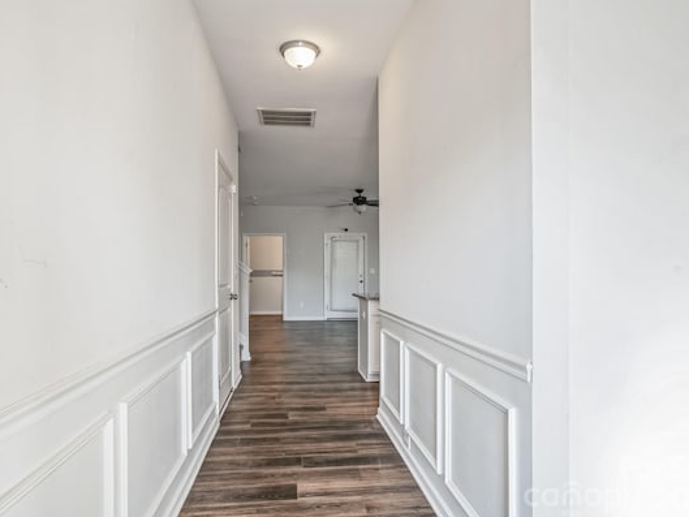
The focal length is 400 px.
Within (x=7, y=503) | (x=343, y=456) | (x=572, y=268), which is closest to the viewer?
(x=7, y=503)

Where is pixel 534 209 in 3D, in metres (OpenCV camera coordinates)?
(0.56, -0.14, 1.19)

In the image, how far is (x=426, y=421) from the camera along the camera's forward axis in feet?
7.08

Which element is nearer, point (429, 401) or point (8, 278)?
point (8, 278)

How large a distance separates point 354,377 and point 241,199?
4930 millimetres

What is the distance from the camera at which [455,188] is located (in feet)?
5.79

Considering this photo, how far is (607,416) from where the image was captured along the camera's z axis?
3.87 ft

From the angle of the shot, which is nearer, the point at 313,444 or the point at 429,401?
the point at 429,401

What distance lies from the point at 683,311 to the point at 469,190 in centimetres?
77

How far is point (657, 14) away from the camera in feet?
3.89

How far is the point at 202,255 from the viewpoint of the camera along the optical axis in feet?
8.58

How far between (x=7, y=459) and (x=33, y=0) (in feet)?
3.16

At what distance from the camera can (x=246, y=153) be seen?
504 centimetres

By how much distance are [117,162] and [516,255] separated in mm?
1332

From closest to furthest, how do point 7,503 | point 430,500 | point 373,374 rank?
1. point 7,503
2. point 430,500
3. point 373,374

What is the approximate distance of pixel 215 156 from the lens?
299cm

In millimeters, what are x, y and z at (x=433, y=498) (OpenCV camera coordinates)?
(435, 1178, 2009)

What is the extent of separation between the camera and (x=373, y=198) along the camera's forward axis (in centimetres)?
813

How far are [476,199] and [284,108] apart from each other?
2.69 m

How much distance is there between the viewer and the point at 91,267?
1.14 metres

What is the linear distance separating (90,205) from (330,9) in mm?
1858

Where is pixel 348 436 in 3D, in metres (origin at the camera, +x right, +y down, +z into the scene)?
(0.03, 1.24, 2.83)

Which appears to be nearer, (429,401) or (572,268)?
(572,268)
